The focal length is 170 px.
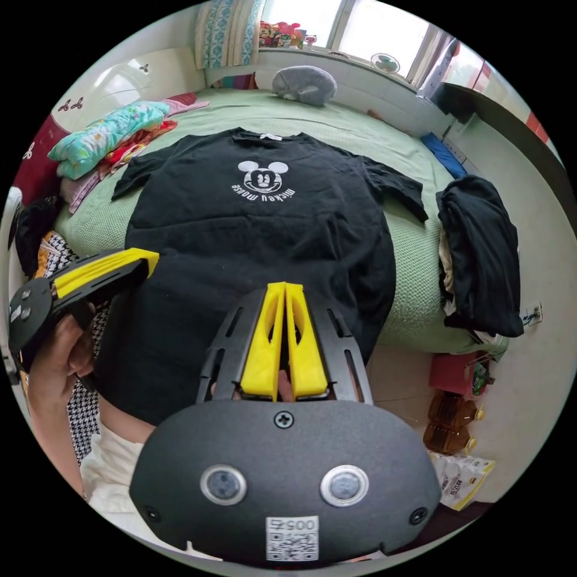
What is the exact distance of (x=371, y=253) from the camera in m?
0.292

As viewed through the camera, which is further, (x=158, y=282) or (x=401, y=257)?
(x=401, y=257)

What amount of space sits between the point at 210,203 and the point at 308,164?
27.5 centimetres

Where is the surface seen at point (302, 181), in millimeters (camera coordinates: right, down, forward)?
(29, -260, 347)

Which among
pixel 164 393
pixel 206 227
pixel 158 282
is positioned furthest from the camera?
pixel 206 227

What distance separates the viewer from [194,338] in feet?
0.734

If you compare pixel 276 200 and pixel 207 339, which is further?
pixel 276 200

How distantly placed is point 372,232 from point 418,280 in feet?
0.473

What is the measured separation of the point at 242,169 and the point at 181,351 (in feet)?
1.353

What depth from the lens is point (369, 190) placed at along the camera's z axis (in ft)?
1.164

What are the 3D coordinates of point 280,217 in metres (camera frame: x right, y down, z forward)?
(-0.017, -0.139, 0.300)

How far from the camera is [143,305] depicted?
8.76 inches

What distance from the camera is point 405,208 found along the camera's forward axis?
1.158 ft

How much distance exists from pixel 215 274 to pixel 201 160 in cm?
35.0

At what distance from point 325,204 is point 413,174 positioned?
52.4 centimetres

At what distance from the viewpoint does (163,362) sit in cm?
20.7

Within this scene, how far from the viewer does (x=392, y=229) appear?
1.080 feet

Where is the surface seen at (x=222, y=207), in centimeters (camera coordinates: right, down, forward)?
(-13.6, -16.8, 29.9)

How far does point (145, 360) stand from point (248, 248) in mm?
261

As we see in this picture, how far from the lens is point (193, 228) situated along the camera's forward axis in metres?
0.282

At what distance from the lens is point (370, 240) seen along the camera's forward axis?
300 mm

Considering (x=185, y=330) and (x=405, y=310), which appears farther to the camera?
(x=405, y=310)

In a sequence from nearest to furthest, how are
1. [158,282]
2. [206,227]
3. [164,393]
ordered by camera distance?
[164,393] → [158,282] → [206,227]
